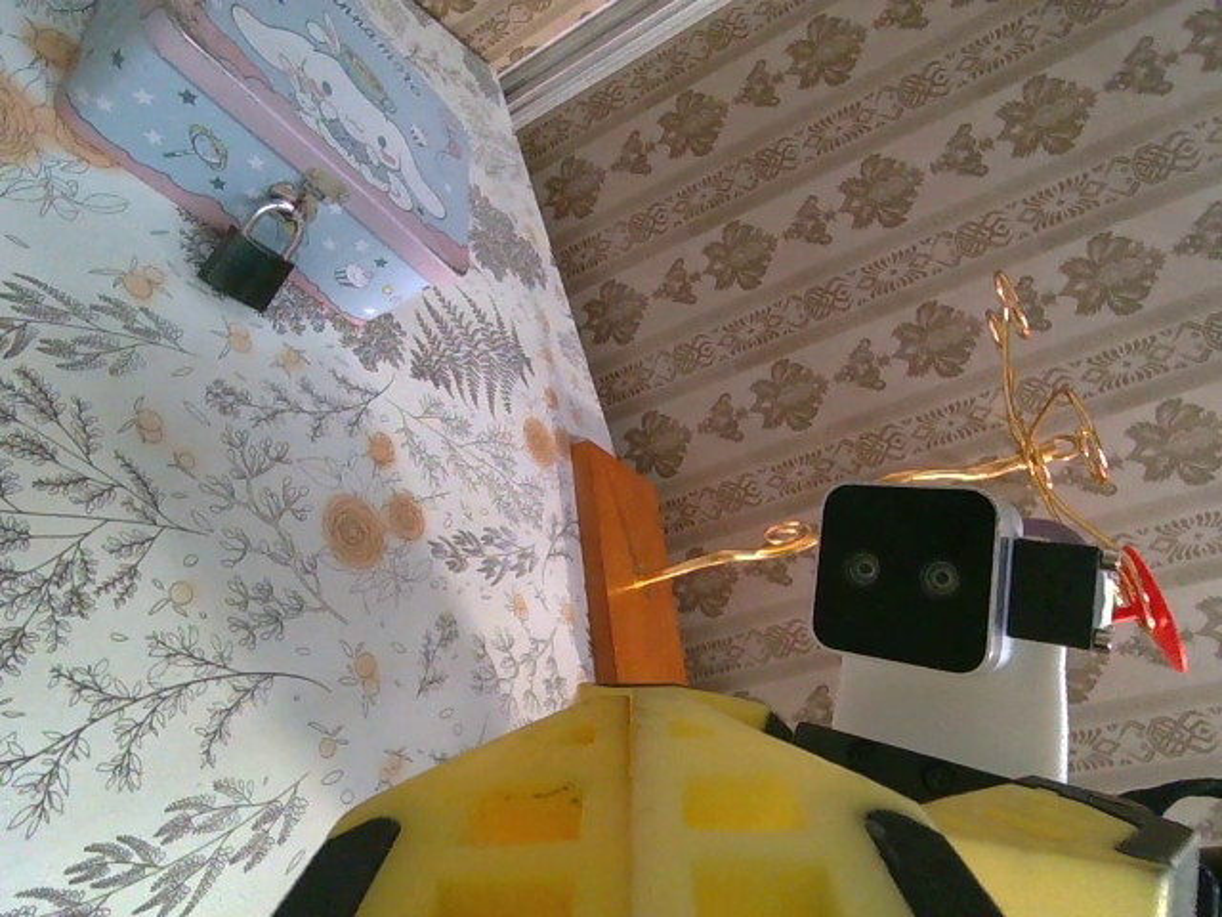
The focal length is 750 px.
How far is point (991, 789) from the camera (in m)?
0.141
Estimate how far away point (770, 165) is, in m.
0.689
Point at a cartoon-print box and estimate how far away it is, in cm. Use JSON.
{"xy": [218, 100], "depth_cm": 29.4}
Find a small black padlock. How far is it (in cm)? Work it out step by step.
Position in the image: (243, 268)
Endpoints: (229, 294), (293, 201)
Apparent size = √((293 − 229)² + (294 − 201)²) = 113 px
Physical size ≈ 5.2 cm
Depth = focal length × physical size / apparent size = 750 × 5.2 / 113 = 34.5 cm
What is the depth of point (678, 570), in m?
0.592
